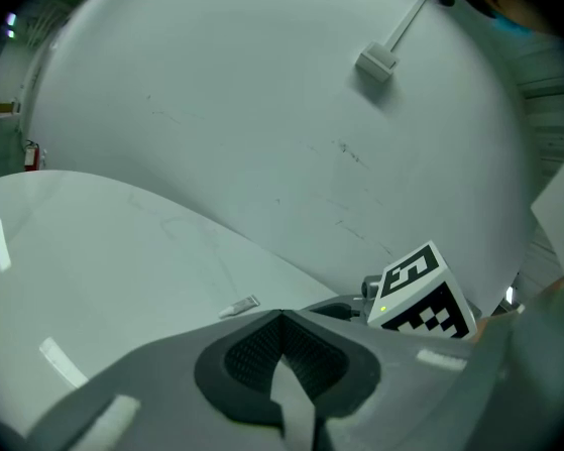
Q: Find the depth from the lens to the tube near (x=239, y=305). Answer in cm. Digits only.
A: 18.6
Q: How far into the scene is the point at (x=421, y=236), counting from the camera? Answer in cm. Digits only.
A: 37.3
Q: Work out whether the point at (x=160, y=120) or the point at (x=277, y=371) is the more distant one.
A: point at (x=160, y=120)
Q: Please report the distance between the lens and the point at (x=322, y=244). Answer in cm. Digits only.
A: 38.7
